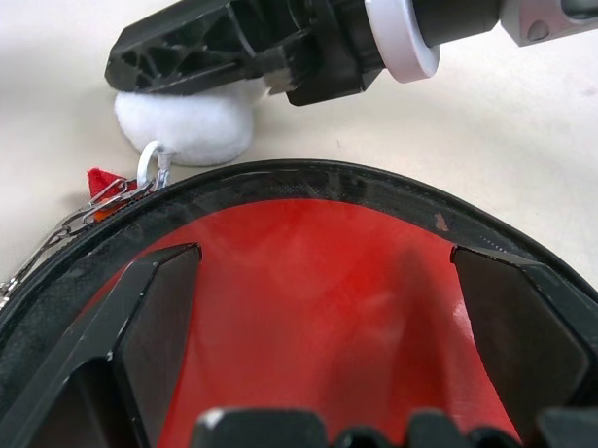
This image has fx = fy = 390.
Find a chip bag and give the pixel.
No chip bag in view, so I can't say.
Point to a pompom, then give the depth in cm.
(186, 126), 13.9 cm
